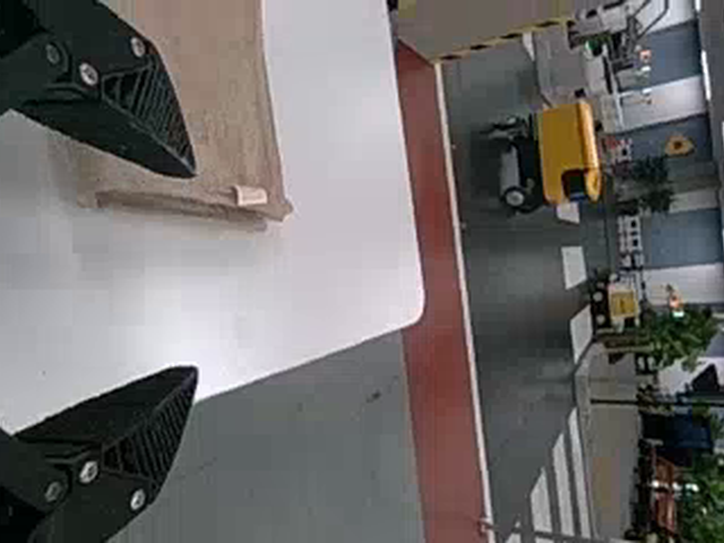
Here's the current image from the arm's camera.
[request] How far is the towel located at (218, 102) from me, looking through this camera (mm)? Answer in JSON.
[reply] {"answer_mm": 358}
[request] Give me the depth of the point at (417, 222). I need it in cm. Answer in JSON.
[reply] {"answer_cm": 269.9}
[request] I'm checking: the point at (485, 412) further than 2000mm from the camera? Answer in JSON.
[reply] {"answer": true}
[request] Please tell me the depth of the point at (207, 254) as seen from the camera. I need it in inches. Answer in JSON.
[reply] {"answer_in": 13.9}
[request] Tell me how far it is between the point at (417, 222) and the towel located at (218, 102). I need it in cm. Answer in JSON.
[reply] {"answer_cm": 238.1}
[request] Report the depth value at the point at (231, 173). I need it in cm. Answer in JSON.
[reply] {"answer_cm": 35.9}
